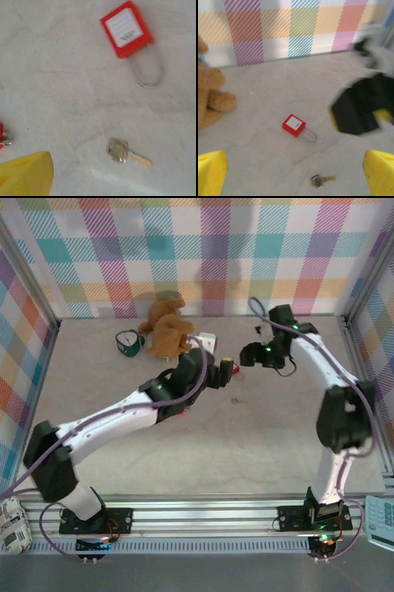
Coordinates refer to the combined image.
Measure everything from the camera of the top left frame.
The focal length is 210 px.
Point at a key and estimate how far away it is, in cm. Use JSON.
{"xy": [127, 153], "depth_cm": 23.2}
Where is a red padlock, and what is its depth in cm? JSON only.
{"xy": [127, 29], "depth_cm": 20.1}
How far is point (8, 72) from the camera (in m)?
0.285
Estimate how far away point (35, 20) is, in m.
0.264
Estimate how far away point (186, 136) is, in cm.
20.9
